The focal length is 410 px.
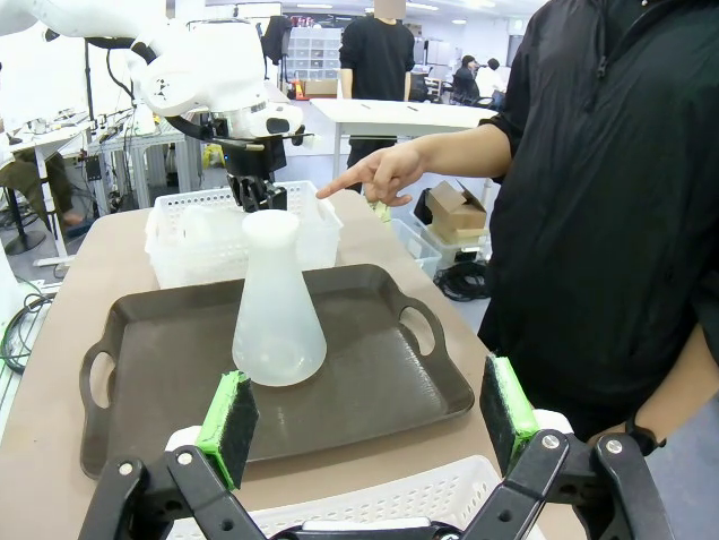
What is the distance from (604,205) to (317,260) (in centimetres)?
44.1

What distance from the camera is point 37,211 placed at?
2094mm

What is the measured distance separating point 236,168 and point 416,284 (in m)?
0.335

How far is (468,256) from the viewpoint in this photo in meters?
2.153

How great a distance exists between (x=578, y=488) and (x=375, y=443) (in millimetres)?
346

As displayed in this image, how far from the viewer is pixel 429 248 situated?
212.6cm

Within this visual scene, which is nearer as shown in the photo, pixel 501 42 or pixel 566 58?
pixel 566 58

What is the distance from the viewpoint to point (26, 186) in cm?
199.9

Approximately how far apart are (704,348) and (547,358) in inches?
8.38

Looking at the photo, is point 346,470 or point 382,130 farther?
point 382,130

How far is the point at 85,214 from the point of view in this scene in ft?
8.819

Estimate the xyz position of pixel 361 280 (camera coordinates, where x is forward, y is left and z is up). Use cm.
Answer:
(65.6, -0.3, -1.6)

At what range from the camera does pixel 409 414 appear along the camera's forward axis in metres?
0.434

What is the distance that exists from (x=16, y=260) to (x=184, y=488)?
3.259 metres

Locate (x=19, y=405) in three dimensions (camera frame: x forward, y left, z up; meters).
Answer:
(0.388, 0.448, -0.175)

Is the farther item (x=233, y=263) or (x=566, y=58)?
(x=233, y=263)

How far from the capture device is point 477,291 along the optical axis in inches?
82.64

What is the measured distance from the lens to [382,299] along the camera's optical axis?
631 millimetres

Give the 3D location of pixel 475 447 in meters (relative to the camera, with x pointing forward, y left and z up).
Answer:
(0.403, -0.125, -0.189)

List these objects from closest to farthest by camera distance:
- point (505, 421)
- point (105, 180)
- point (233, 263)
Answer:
point (505, 421), point (233, 263), point (105, 180)

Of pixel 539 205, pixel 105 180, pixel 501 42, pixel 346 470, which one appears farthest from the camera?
pixel 501 42

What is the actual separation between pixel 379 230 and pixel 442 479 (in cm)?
61.4

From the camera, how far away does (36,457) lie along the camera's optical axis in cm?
32.9
